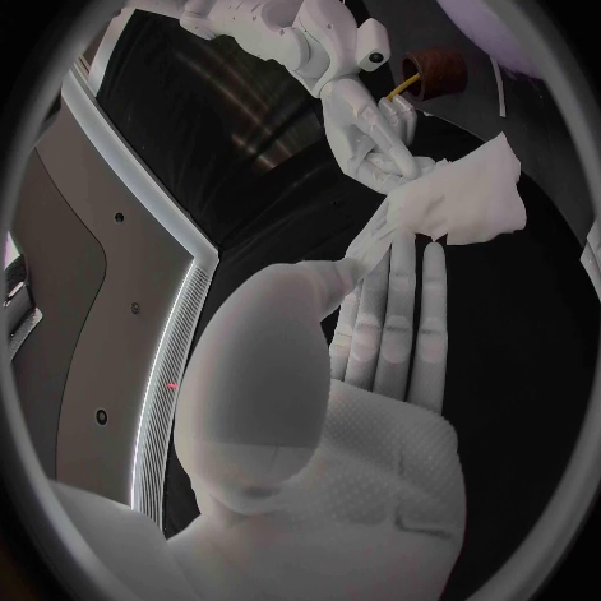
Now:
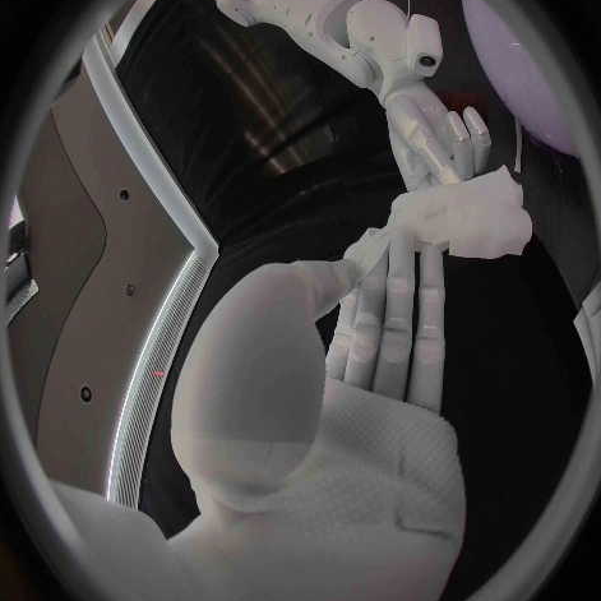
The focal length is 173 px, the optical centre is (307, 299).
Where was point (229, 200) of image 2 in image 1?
[223, 205]
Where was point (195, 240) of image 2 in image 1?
[194, 249]
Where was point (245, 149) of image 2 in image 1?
[233, 151]
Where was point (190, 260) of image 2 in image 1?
[191, 270]
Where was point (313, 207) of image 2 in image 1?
[307, 196]
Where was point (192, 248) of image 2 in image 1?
[191, 257]
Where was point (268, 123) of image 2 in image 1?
[253, 120]
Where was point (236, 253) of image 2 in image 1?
[235, 255]
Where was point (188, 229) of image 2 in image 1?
[185, 239]
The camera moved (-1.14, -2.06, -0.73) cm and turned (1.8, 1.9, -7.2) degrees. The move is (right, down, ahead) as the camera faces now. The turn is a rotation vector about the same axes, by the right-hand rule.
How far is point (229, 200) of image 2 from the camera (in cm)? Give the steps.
Match in image 1: (223, 205)
Lens distortion: too large to triangulate
Depth: about 127.3 cm
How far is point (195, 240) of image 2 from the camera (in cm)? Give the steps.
Match in image 1: (194, 249)
Lens distortion: too large to triangulate
Depth: about 130.1 cm
